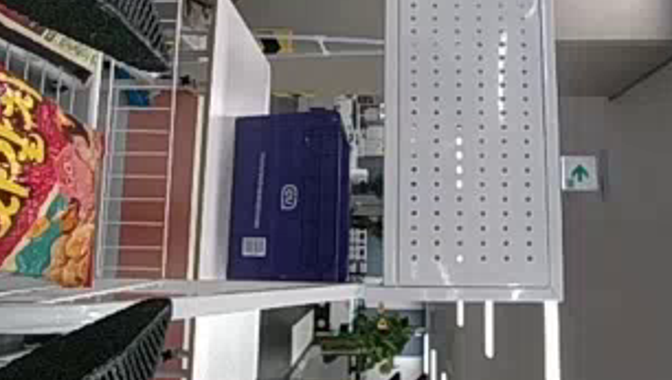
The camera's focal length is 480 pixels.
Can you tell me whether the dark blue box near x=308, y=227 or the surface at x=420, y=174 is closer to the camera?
the surface at x=420, y=174
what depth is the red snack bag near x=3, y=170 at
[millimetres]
359 millimetres
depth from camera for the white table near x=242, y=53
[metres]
1.55 metres
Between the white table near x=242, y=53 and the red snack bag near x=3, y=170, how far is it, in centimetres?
126 centimetres
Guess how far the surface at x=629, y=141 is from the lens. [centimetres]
270 centimetres
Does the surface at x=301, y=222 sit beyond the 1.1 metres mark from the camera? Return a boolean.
true
